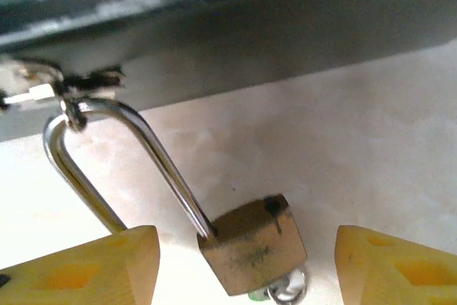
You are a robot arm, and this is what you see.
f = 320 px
Query: Do you know how far the fingertips are from the padlock at (x=252, y=244) (metres)?
Result: 0.008
